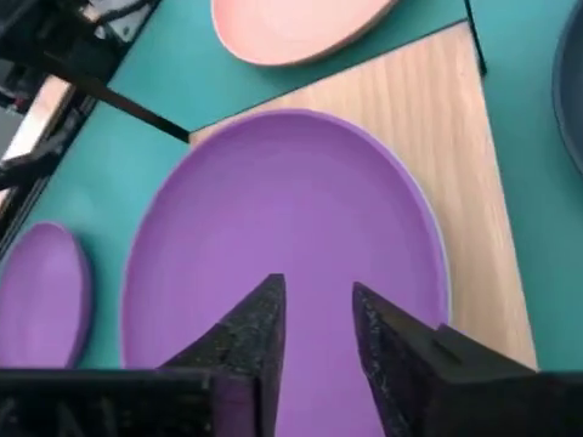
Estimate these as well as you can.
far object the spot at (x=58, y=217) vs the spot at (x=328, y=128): the spot at (x=58, y=217)
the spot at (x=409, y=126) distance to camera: 21.2 centimeters
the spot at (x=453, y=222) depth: 19.2 centimeters
